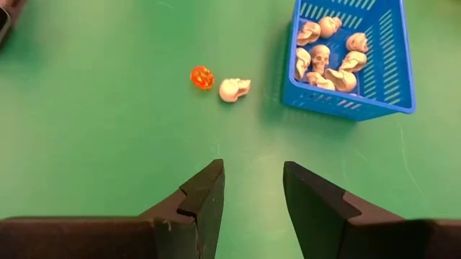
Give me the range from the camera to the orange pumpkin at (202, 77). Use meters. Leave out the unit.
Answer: 0.232
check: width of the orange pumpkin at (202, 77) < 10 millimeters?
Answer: no
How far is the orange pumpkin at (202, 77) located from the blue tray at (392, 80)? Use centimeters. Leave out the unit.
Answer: 18.6
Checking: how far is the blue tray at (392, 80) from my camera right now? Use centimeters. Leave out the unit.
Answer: 22.4
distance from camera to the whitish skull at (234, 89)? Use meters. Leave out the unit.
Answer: 0.226
